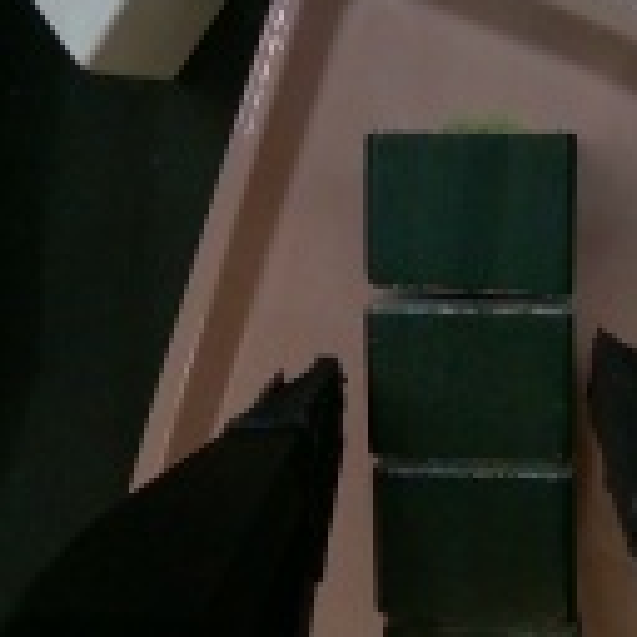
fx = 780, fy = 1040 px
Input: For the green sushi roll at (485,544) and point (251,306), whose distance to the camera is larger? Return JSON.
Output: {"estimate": "point (251,306)"}
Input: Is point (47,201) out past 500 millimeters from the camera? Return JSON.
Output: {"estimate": false}
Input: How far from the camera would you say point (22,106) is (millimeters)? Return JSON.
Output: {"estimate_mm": 206}
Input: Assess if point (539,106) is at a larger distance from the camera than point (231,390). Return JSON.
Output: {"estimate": false}
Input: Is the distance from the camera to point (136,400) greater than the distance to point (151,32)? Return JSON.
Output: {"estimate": true}
